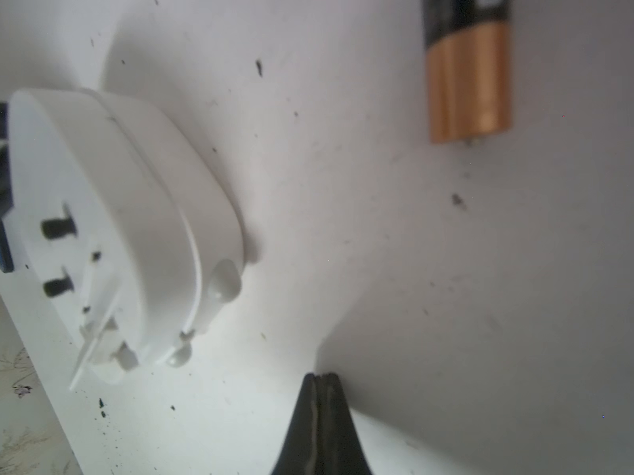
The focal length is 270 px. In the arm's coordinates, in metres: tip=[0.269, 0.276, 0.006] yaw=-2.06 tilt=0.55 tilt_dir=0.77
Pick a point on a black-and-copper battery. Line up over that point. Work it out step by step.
Black-and-copper battery: at (467, 37)
Where the gripper would land: (323, 379)
Gap right in the picture ≈ 0.033 m
Gap up in the picture ≈ 0.093 m
Picture right, in the arm's axes = (cos(yaw), sin(yaw)) = (cos(-2.06), sin(-2.06)) = (-0.470, -0.883)
Picture up, in the arm's axes = (-sin(yaw), cos(yaw)) = (0.883, -0.470)
Move = gap right × picture right + gap up × picture up = 0.033 × (-0.470, -0.883) + 0.093 × (0.883, -0.470) = (0.067, -0.073) m
New position = tip + move = (0.269, 0.276) + (0.067, -0.073) = (0.336, 0.203) m
Length of the move = √(0.067² + (-0.073)²) = 0.099 m
Already lined up (within 0.02 m)? 0.099 ≥ 0.02, so no
